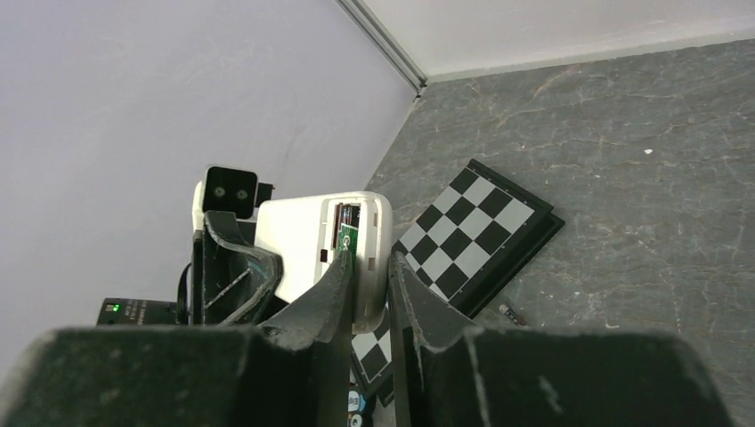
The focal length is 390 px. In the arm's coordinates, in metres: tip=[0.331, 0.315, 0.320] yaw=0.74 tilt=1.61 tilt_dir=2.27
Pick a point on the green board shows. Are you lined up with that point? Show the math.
Green board shows: pixel (346, 235)
Where the gripper would land, going straight down: (371, 257)
Error right in the image ≈ -0.004 m
Error up in the image ≈ 0.008 m
Image right, in the arm's axes = (cos(yaw), sin(yaw)) = (cos(0.74), sin(0.74)) = (0.738, 0.674)
Image up, in the arm's axes = (-sin(yaw), cos(yaw)) = (-0.674, 0.738)
Move = error right × image right + error up × image up = -0.004 × (0.738, 0.674) + 0.008 × (-0.674, 0.738) = (-0.008, 0.003) m
Target = tip + move = (0.331, 0.315) + (-0.008, 0.003) = (0.323, 0.318) m
Distance to move = √((-0.008)² + 0.003²) = 0.009 m
Lined up (within 0.02 m)? 0.009 < 0.02, so yes
